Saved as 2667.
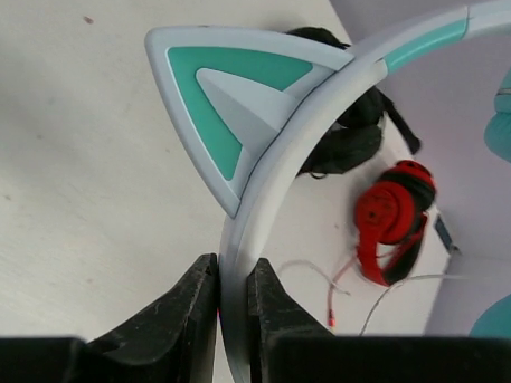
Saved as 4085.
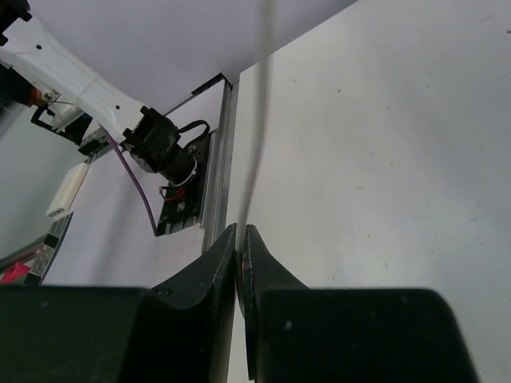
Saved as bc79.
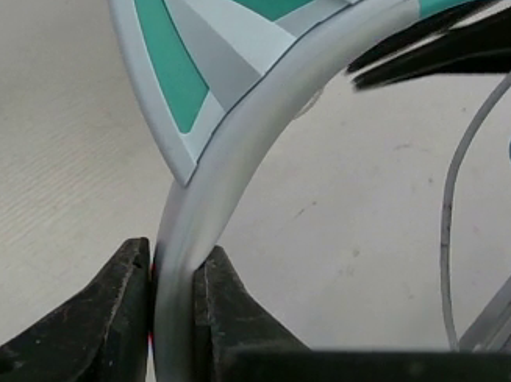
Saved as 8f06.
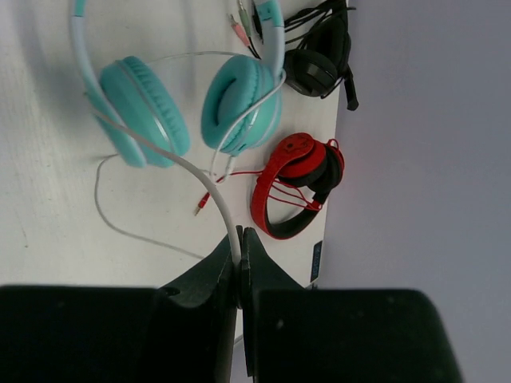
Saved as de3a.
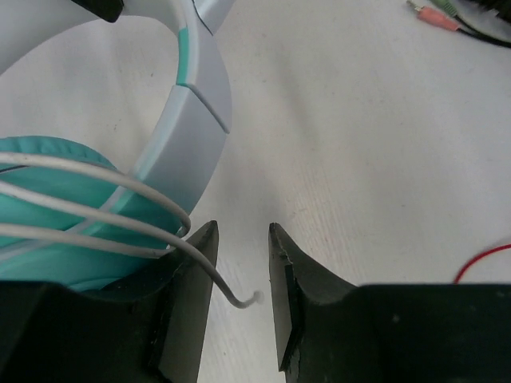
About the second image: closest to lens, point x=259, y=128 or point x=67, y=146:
Point x=259, y=128
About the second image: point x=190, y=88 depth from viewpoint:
83.8 cm
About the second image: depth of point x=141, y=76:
81.3 cm
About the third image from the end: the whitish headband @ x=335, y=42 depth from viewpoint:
11.8 cm
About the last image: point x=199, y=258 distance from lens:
10.4 cm
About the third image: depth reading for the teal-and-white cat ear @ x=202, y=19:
11.5 cm
